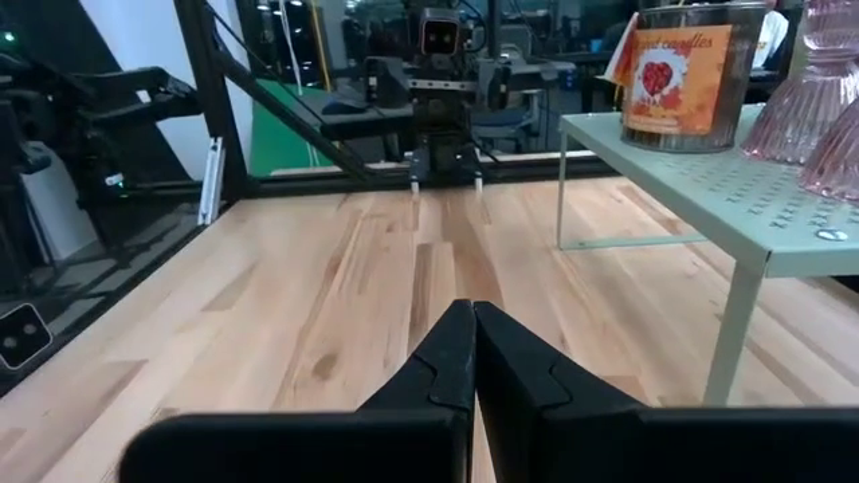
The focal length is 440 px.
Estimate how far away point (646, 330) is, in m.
0.360
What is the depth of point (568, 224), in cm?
56.6
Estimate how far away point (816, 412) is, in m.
0.036
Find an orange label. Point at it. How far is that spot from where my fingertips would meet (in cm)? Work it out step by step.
Where the fingertips would meet: at (480, 316), depth: about 10.9 cm
Orange label: at (669, 102), depth: about 28.4 cm
Ahead = object depth - fingertip depth = 28.4 - 10.9 = 17.5 cm
Right of the fingertips: about 14.1 cm
Down from the fingertips: about -11.1 cm
Distance = sqrt(ahead^2 + right^2 + down^2) = sqrt(17.5^2 + 14.1^2 + (-11.1)^2) = 25.1 cm
